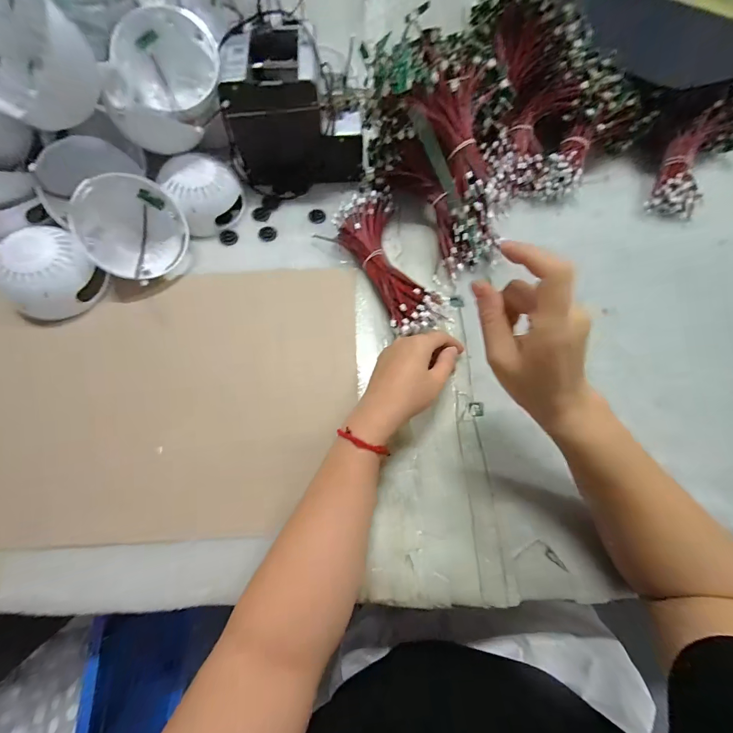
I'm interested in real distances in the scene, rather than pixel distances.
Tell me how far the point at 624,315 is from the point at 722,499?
0.784 feet

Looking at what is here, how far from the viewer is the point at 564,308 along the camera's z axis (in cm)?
22.0

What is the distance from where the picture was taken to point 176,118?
0.403 m

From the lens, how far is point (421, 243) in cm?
48.4

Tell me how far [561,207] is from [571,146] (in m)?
0.082

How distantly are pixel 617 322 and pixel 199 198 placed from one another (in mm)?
574

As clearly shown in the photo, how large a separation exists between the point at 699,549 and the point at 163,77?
747 mm

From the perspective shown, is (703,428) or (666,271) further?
(666,271)

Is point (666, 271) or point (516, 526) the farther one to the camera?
point (666, 271)

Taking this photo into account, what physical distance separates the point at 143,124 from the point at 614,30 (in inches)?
38.88

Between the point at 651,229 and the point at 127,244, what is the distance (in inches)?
28.37

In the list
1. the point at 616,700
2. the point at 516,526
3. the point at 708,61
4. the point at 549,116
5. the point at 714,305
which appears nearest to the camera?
the point at 516,526

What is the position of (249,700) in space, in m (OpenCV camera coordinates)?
(-0.087, 0.250, 0.261)

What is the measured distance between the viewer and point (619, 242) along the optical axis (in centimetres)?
49.4

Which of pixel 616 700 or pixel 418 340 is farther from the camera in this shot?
pixel 616 700

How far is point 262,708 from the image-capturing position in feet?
0.861

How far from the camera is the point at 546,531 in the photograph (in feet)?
1.178

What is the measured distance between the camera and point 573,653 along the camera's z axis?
425 mm

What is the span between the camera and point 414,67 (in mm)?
378

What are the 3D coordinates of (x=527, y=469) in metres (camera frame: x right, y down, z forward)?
(0.176, 0.112, 0.381)

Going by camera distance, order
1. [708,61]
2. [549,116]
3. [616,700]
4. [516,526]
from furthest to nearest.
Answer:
[708,61] > [549,116] > [616,700] > [516,526]

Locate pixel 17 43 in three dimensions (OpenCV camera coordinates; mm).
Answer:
(-361, -333, 360)

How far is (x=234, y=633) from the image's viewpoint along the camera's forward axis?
0.283 metres
